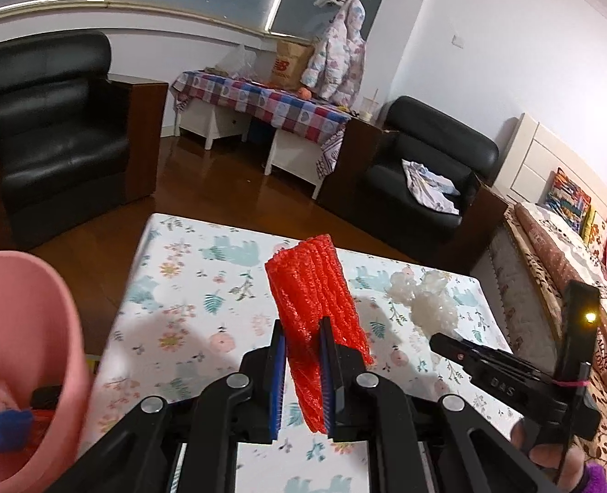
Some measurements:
Query: Which object has the greater depth, the floral table at pixel (191,318) or point (172,163)?
Result: point (172,163)
Query: From this vantage point, how far off is the checked cloth at pixel (265,99)? No need to be exact.
Result: 1.5 metres
Query: What is the Euclidean distance between the floral table at pixel (191,318) and the checked cloth at pixel (265,99)? No need to be exact.
Result: 1.5 metres
Query: I want to know how far point (468,362) is from point (394,51). No need to be exact.
Result: 2.0 metres
Query: how much further back is point (394,51) compared to point (318,475)
No need to be exact.
Result: 1.4 metres
Query: between point (468,362) and point (417,83) which is further from camera
Result: point (417,83)
